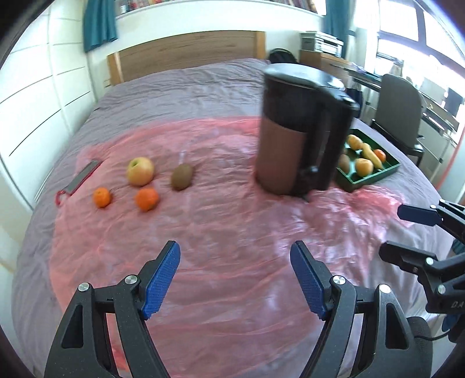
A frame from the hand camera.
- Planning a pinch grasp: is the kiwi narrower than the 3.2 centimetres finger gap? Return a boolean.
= False
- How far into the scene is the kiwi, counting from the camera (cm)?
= 35.8
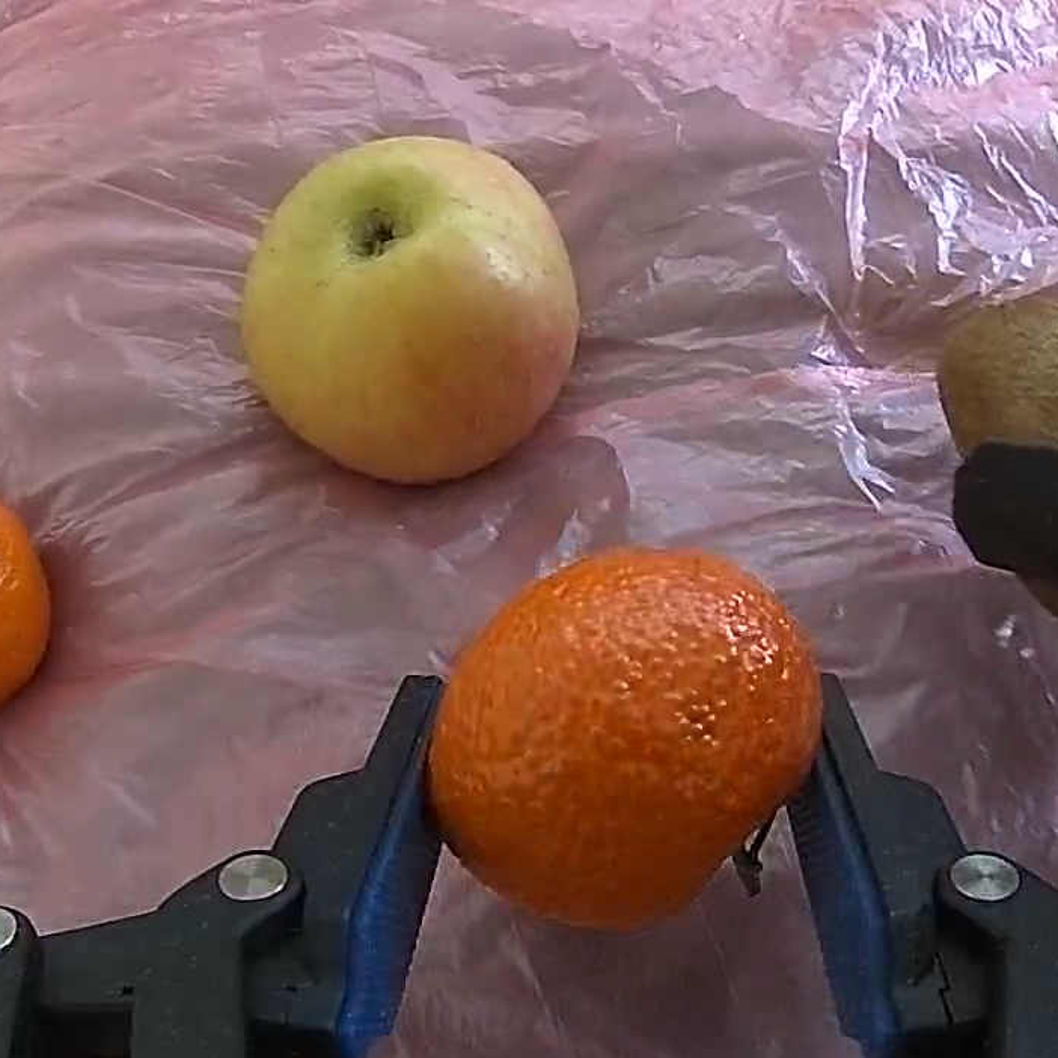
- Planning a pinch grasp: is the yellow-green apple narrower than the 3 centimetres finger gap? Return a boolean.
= False
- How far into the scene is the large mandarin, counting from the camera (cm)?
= 8.8
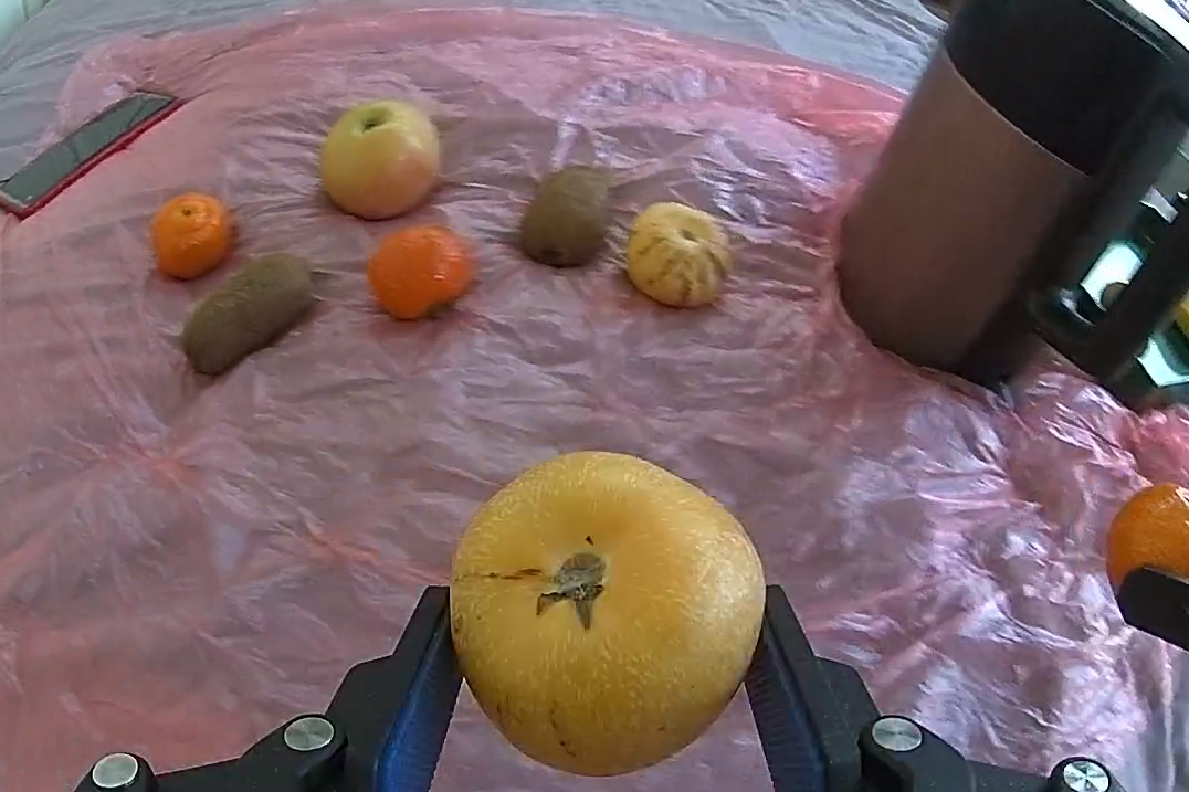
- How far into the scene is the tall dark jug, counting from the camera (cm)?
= 24.1
